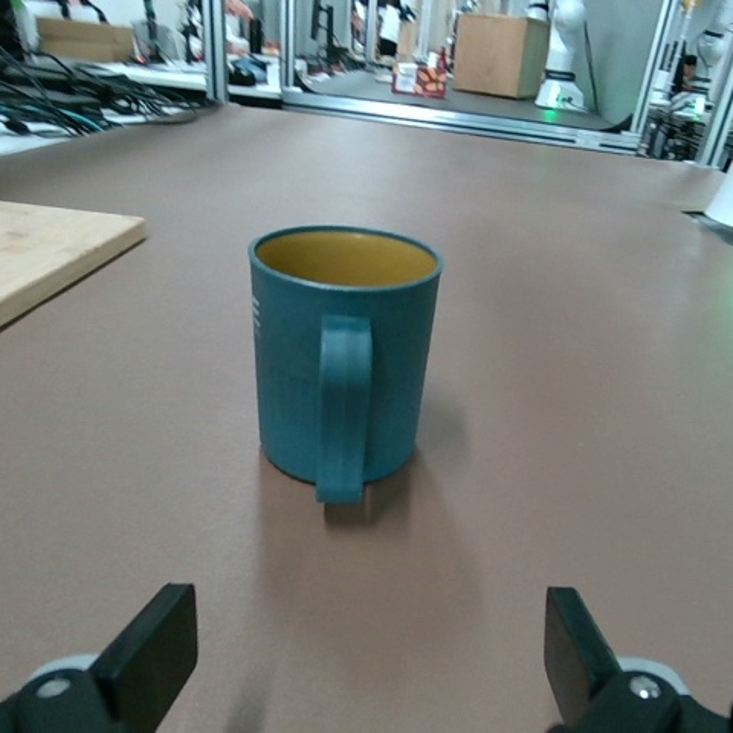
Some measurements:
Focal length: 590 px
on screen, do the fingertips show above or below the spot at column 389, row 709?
The fingertips appear above the spot at column 389, row 709 in the photo.
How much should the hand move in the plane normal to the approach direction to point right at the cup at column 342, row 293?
Translate 1.4 cm left and 8.6 cm up.
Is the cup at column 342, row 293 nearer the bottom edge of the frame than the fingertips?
No.
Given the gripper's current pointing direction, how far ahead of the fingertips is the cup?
5.8 cm.
